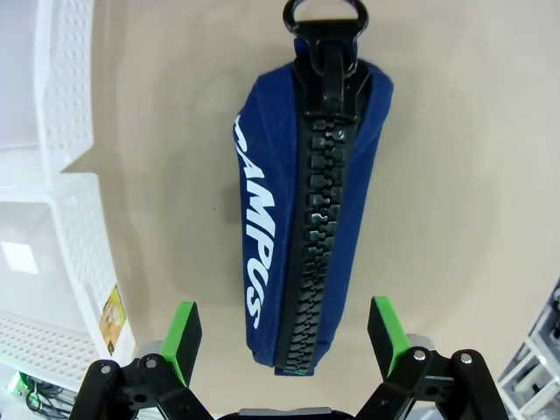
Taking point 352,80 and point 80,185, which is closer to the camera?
point 352,80

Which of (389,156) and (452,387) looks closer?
(452,387)

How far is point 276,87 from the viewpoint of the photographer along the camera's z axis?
0.422 feet

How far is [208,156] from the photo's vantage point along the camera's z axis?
21.9 cm

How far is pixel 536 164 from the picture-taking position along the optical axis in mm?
220

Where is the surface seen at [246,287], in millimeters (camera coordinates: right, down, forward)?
(-27, 56, 236)

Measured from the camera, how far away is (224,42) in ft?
0.612

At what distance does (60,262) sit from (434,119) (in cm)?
35.1

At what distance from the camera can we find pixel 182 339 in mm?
108

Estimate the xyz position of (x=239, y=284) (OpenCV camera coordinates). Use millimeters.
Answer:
(-36, 61, 265)

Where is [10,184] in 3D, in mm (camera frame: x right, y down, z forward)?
(-176, -19, 152)

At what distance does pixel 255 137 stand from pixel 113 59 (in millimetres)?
137

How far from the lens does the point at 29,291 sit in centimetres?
27.2

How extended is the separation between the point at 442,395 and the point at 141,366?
10.1 centimetres

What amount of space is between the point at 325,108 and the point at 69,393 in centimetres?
85.1

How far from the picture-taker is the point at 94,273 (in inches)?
8.30

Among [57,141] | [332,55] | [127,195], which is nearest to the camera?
[332,55]

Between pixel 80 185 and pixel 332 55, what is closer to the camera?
pixel 332 55

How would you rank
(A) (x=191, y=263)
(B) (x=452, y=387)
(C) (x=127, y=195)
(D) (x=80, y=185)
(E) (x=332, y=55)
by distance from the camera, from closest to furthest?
(B) (x=452, y=387)
(E) (x=332, y=55)
(D) (x=80, y=185)
(C) (x=127, y=195)
(A) (x=191, y=263)

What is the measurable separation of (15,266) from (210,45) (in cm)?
30.8

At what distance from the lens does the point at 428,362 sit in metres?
0.090

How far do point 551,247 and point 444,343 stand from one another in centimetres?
16.6

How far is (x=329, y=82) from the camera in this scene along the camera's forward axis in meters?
0.120
